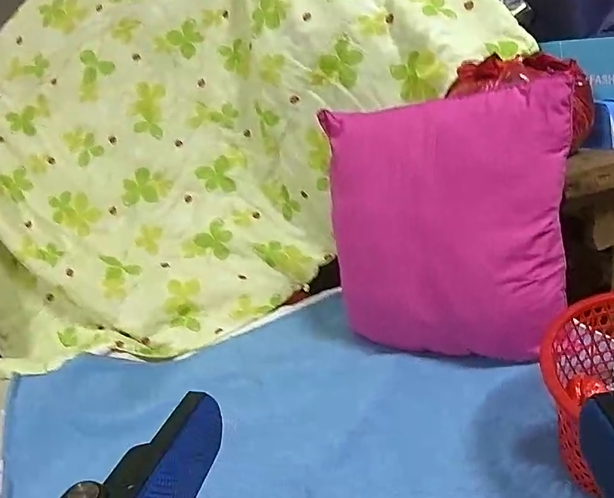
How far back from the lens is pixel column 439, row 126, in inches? 22.8 in
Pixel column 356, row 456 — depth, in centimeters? 52.4 cm
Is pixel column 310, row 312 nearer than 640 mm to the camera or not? No
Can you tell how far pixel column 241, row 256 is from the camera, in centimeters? 113.5 cm
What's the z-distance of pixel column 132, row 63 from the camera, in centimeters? 109.8 cm
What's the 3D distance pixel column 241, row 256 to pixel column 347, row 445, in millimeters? 662 mm
